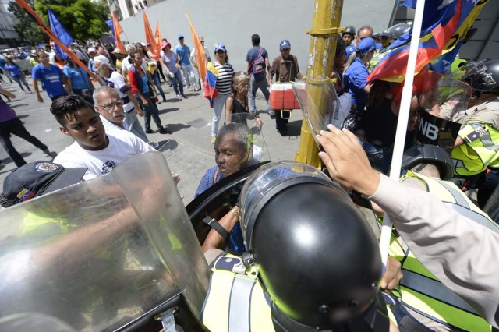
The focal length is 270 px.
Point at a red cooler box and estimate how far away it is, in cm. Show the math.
Location: (283, 97)
Edges: (270, 85), (297, 109)
Size in the image = √((297 - 270)² + (109 - 85)²) = 36 px
True size ≈ 44.6 cm
Depth = focal length × true size / size in the image = 270 × 44.6 / 36 = 334.5 cm
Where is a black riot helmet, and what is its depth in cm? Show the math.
Location: (429, 158)
Edges: (404, 153), (453, 165)
Size in the image = √((453 - 404)² + (165 - 153)²) = 50 px
True size ≈ 24.0 cm
Depth = focal length × true size / size in the image = 270 × 24.0 / 50 = 129.6 cm
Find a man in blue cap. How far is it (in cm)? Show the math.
Location: (284, 75)
Edges: (281, 135), (286, 39)
Size in the image = √((286 - 281)² + (135 - 39)²) = 96 px
True size ≈ 139.3 cm
Depth = focal length × true size / size in the image = 270 × 139.3 / 96 = 391.8 cm
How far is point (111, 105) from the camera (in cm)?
230.4
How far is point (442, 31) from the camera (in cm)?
147.6
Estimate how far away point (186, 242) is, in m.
0.97
